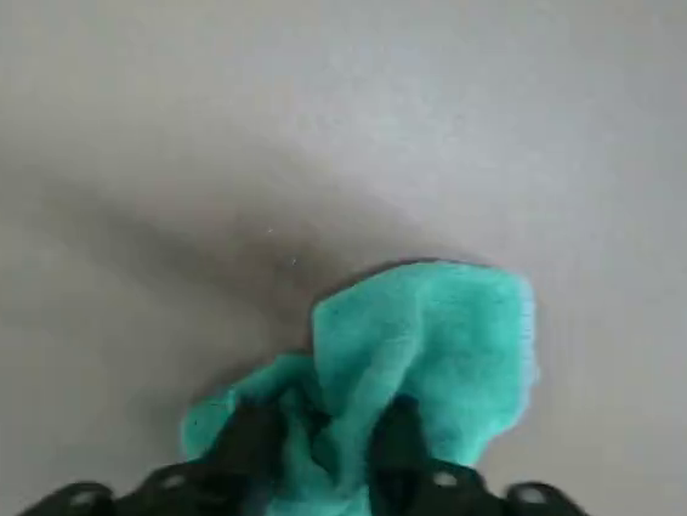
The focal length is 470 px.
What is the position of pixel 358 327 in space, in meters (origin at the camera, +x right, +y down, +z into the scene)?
(0.006, 0.025, 0.168)

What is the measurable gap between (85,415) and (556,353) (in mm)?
196

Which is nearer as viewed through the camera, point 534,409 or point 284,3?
point 284,3

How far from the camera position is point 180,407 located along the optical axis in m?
0.193

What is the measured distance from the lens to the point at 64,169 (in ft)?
0.582

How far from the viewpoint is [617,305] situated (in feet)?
0.605

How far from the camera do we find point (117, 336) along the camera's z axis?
188 mm

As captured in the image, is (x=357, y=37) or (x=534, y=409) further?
(x=534, y=409)

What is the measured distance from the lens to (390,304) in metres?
0.167

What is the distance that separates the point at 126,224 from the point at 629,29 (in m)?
0.198

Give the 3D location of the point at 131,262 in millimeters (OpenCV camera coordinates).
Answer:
(-82, 2, 183)

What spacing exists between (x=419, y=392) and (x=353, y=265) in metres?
0.054

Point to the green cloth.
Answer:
[419, 355]

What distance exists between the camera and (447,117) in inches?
6.82

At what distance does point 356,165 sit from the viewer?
176 millimetres

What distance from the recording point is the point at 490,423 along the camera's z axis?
0.169 metres

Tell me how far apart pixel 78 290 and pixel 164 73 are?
8.9 cm
